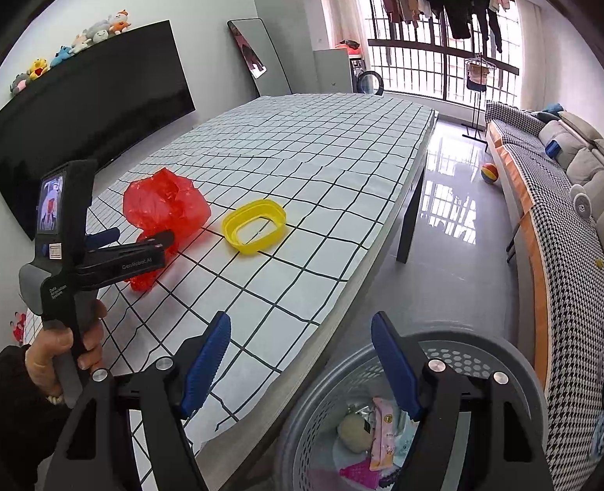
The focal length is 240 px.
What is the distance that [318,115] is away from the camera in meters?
0.600

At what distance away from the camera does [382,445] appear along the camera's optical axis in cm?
25.4

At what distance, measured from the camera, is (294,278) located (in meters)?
0.221

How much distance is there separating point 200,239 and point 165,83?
1.598m

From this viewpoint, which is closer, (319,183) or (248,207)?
(248,207)

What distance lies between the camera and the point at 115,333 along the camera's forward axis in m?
0.200

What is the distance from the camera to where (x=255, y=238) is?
0.884ft

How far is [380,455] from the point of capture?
0.243 meters

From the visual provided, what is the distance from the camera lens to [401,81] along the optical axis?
2.772 m

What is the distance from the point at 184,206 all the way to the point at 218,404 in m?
0.204

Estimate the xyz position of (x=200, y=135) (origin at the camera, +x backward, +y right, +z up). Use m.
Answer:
(-0.685, -0.332, 0.369)

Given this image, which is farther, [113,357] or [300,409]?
[113,357]

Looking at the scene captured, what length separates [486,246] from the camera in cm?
109.9

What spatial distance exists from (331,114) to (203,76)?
1530 millimetres

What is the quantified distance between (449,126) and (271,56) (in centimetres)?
235.0

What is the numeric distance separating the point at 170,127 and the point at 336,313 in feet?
5.840

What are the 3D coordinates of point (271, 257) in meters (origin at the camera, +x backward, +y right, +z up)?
(-0.245, -0.031, -0.012)

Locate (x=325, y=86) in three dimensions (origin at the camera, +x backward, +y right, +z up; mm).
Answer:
(-1912, 228, 1518)

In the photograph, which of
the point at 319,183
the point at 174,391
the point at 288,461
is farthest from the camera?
the point at 319,183

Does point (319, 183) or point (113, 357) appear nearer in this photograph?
point (113, 357)

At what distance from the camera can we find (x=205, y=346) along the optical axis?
82 mm

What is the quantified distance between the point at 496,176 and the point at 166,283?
2.185m

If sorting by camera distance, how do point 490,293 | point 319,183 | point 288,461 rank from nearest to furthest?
point 288,461, point 319,183, point 490,293
